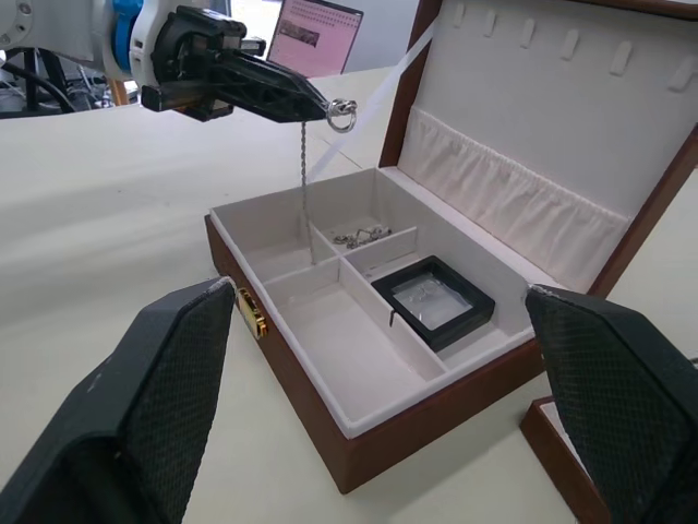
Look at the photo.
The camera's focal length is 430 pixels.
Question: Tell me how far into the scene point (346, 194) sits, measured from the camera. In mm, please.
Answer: 394 mm.

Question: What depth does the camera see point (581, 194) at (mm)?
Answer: 273 mm.

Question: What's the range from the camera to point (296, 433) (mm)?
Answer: 254 mm.

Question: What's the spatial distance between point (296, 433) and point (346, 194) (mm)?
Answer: 218 mm.

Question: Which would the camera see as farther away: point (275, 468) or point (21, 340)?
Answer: Point (21, 340).

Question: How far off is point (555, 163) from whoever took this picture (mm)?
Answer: 284 mm.

